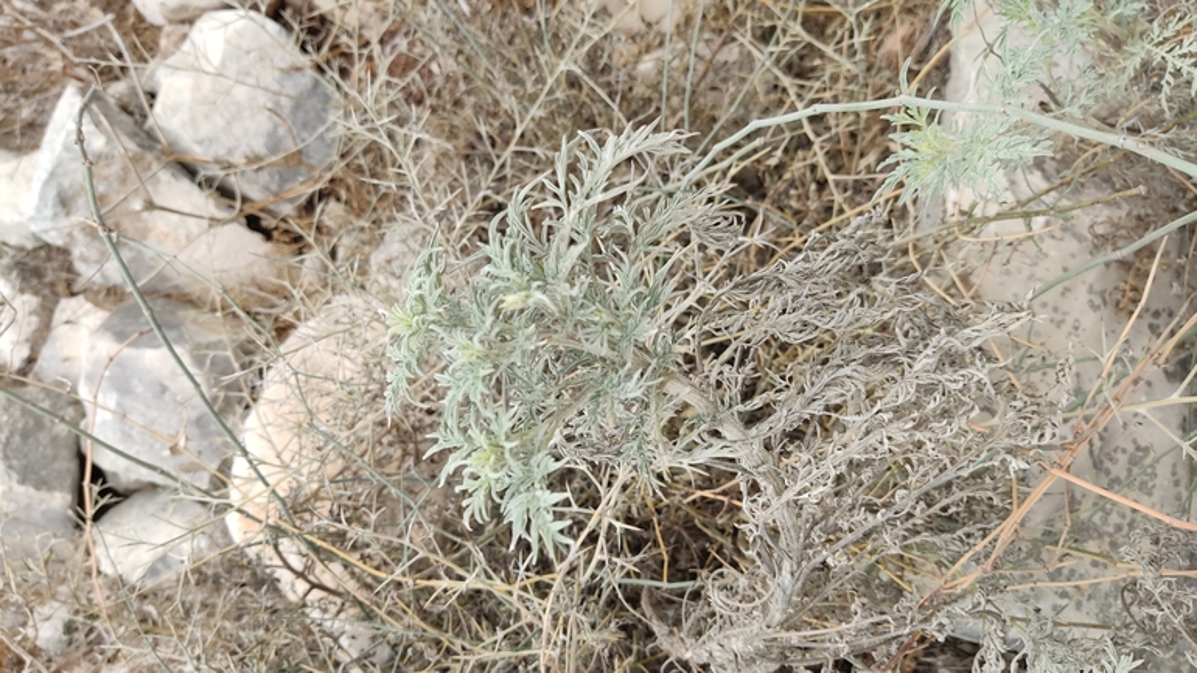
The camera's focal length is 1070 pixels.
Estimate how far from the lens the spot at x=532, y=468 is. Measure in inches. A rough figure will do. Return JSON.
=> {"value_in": 21}
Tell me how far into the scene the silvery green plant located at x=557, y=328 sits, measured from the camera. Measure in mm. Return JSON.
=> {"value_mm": 571}
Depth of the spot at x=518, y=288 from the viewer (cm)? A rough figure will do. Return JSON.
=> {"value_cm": 54}
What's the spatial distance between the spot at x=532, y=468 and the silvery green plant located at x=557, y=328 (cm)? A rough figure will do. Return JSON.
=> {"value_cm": 8}
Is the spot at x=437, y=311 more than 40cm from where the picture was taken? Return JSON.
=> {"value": true}
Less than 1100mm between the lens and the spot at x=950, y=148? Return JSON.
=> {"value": true}
